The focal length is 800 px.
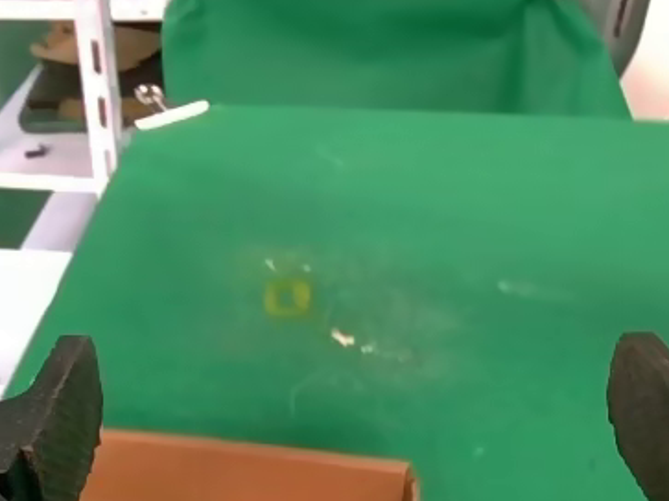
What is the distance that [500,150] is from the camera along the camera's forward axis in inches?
28.55

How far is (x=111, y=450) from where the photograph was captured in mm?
373

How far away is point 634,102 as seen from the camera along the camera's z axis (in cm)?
184.6

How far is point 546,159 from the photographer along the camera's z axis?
0.716 m

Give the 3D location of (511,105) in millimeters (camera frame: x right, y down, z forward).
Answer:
(274, -224, 1284)

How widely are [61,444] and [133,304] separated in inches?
16.30

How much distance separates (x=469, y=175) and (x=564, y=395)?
25.3 cm

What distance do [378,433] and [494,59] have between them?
91.8 cm

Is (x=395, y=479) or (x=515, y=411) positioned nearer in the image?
(x=395, y=479)

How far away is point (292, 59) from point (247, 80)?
0.073 m

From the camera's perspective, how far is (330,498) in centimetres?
37.9

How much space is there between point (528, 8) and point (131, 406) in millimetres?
972

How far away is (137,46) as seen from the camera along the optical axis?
179.5cm

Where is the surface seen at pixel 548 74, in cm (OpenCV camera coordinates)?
(32.2, -26.5, 125.2)

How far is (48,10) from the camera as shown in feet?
4.302

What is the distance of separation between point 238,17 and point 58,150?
0.578m

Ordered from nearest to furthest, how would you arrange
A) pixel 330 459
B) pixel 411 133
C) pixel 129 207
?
pixel 330 459 < pixel 129 207 < pixel 411 133

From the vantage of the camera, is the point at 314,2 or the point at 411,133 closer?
the point at 411,133

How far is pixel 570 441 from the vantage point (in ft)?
1.497

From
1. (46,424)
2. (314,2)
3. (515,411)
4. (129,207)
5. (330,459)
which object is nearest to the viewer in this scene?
(46,424)

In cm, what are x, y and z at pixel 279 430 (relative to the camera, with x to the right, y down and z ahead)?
(-3.2, 10.3, 45.1)

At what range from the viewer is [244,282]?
1.827ft

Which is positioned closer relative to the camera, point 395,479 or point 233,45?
point 395,479
